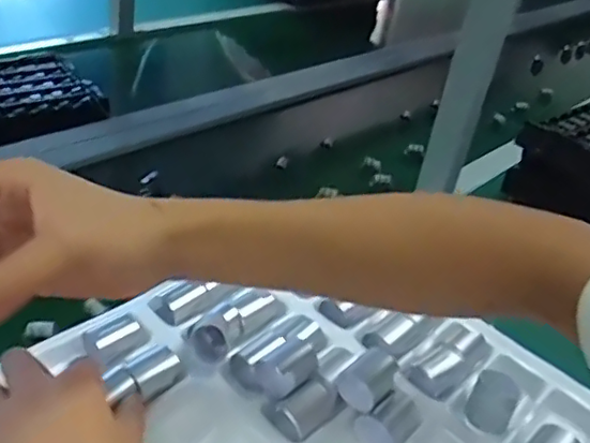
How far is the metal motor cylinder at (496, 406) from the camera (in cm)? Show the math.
Opposite edges: (505, 373), (479, 429)
Physical size ≈ 4.5 cm
Apparent size = √((505 − 479)² + (429 − 373)²) = 62 px
Focal length ≈ 620 px
Depth = focal length × physical size / apparent size = 620 × 4.5 / 62 = 45.0 cm
